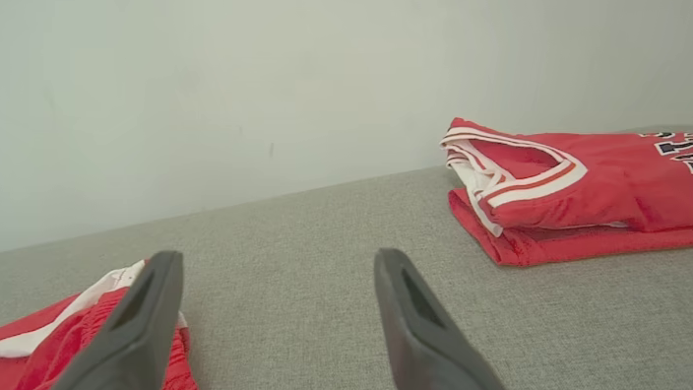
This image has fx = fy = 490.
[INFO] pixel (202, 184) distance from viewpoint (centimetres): 61.7
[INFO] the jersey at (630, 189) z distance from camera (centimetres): 30.2
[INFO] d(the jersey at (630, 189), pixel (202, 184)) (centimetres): 47.3
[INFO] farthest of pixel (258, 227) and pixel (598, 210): pixel (258, 227)
